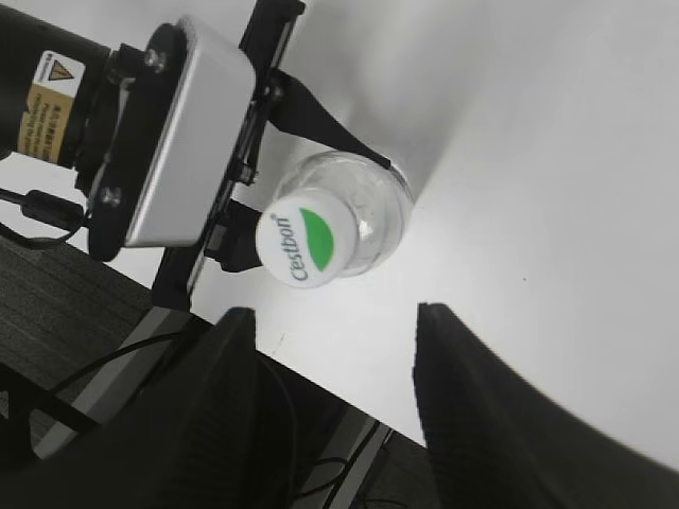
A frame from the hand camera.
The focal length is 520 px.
**Question:** Could you estimate how far the spot at pixel [499, 224] is from the camera (millimetres)?
**Answer:** 326

**Question:** Which of the spot at pixel [424, 106] or the spot at pixel [238, 376] is the shorter distance from the camera?
**Answer:** spot at pixel [238, 376]

**Question:** What's the 3D distance the spot at pixel [223, 15] to the spot at pixel [499, 224] (millimetres)?
**Answer:** 221

**Question:** In the actual world, the spot at pixel [609, 295] is how far from the spot at pixel [102, 321] (millimetres)?
**Answer:** 1131

**Question:** The spot at pixel [223, 15] — depth (millimetres)?
**Answer:** 338

**Question:** Is it the spot at pixel [125, 182] or the spot at pixel [609, 295] that's closer to the camera?
**Answer:** spot at pixel [125, 182]

**Question:** What's the depth of the spot at pixel [102, 321] in this frame (millimetres)?
**Answer:** 1189

**Question:** distance from the spot at pixel [424, 106] to the spot at pixel [125, 182] (millimetres)?
**Answer:** 209

